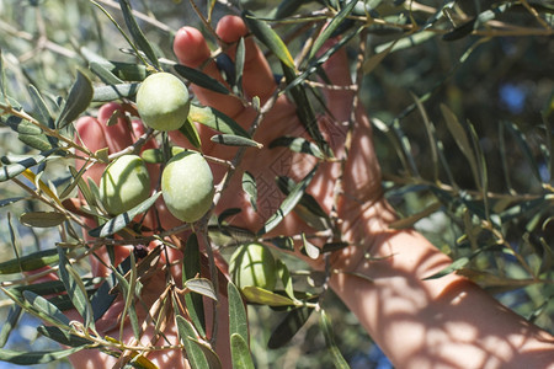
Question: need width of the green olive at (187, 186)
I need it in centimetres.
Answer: I'd put it at 1.9 centimetres.

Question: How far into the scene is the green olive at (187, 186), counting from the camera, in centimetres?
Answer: Around 36.6 centimetres.

